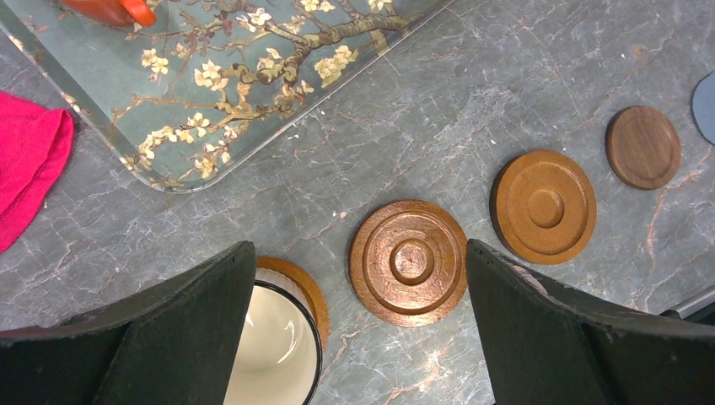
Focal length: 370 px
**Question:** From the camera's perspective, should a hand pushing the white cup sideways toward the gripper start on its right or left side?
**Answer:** left

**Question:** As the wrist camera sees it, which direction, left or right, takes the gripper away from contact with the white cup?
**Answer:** right

